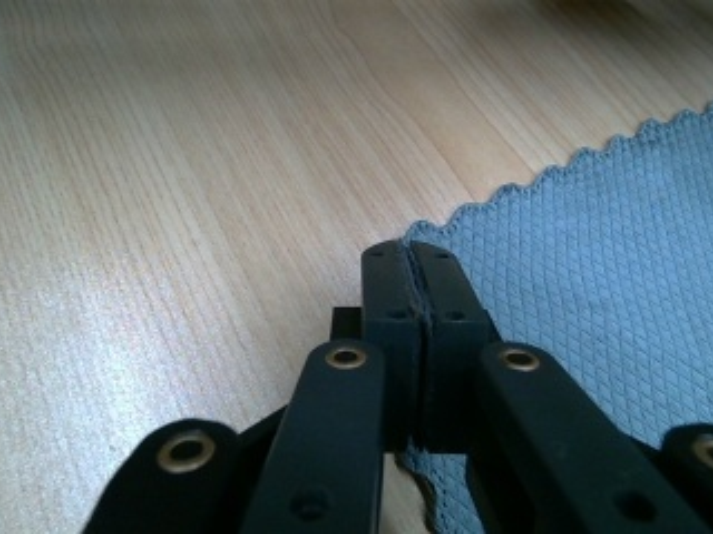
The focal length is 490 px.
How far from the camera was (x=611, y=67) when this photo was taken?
155 millimetres

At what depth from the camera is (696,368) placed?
112 millimetres

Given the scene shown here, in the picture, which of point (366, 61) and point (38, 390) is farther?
point (366, 61)

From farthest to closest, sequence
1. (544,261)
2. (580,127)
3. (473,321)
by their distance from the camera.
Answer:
(580,127) > (544,261) > (473,321)

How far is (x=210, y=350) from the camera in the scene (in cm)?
10.5

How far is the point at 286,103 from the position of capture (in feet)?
0.447

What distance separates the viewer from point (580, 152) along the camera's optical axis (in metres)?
0.138

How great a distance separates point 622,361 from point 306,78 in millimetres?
113

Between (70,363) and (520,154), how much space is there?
12.3 cm

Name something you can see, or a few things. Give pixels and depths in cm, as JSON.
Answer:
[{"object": "cloth", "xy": [674, 256], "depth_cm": 12.5}]

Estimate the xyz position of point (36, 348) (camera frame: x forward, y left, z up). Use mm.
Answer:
(102, 67, -17)

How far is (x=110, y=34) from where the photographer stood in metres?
0.142

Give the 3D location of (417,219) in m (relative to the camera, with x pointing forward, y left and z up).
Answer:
(0.124, -0.016, 0.012)

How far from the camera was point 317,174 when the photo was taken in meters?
0.127

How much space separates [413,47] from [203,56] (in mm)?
63

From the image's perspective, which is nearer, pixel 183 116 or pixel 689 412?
pixel 689 412

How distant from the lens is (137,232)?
0.116m

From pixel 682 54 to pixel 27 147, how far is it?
0.202 metres
